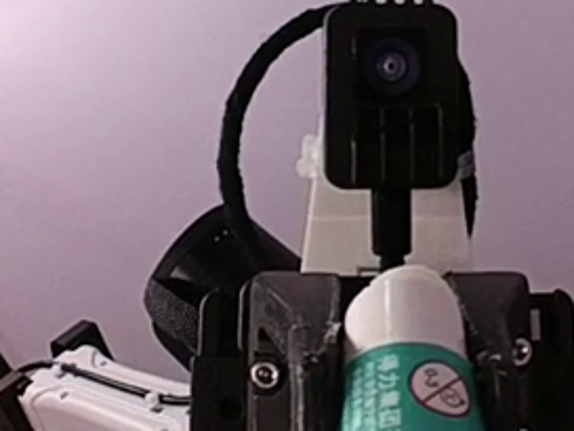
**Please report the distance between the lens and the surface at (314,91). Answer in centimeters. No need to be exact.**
About 56 cm

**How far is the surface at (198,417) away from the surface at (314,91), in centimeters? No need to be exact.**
About 40 cm

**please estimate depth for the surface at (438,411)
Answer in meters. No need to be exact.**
About 0.09 m

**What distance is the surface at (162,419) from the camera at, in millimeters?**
About 382 mm

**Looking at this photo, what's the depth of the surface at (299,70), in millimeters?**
About 558 mm

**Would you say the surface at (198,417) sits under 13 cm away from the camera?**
No

